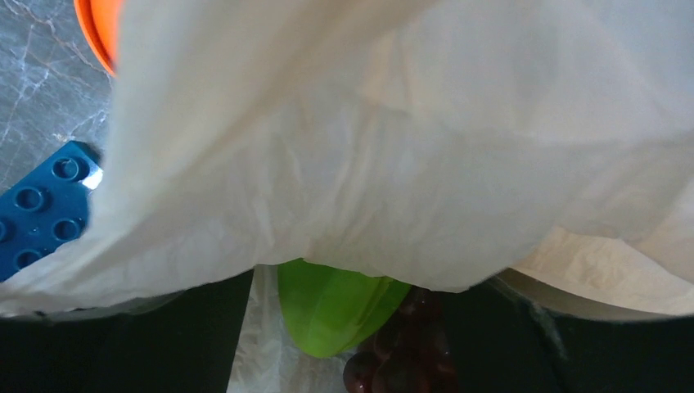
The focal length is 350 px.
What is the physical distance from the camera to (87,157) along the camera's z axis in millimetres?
134

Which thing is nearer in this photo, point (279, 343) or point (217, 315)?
point (217, 315)

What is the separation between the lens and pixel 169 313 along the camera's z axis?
0.254 ft

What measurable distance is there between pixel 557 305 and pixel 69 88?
177 mm

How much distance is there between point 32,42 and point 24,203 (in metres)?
0.061

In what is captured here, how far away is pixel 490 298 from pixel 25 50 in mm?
183

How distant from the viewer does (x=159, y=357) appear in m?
0.073

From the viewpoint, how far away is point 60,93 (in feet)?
0.449

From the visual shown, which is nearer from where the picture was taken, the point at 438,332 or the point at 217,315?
the point at 217,315

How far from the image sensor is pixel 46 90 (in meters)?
0.135

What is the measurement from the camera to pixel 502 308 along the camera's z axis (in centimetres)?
8.1

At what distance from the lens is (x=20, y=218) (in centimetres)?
12.9

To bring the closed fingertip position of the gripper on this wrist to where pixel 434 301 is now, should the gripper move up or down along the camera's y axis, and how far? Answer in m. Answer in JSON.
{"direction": "down", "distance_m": 0.023}

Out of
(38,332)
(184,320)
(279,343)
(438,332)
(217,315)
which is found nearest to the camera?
(38,332)

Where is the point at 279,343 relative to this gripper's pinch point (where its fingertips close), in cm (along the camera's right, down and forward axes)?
(-3.0, 5.1, 1.5)

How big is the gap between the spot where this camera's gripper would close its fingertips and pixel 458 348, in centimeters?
6.1

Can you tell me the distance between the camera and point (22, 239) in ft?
0.424

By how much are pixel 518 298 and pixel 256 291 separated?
0.114 m

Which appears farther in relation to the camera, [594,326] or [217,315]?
[217,315]

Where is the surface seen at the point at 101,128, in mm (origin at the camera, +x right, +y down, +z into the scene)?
(-98, -28, 141)

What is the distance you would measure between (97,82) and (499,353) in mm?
169

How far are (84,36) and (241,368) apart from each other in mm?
153

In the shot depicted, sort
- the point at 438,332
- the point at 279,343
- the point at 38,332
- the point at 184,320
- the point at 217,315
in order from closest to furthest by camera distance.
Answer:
the point at 38,332 < the point at 184,320 < the point at 217,315 < the point at 438,332 < the point at 279,343

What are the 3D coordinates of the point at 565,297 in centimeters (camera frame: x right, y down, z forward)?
(5.0, 2.3, 7.9)

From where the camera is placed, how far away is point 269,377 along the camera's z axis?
164 millimetres

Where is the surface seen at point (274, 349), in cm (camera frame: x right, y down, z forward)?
(-3.3, 7.0, 16.4)

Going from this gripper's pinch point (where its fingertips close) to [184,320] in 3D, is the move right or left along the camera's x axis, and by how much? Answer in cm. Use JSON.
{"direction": "left", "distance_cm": 3.7}
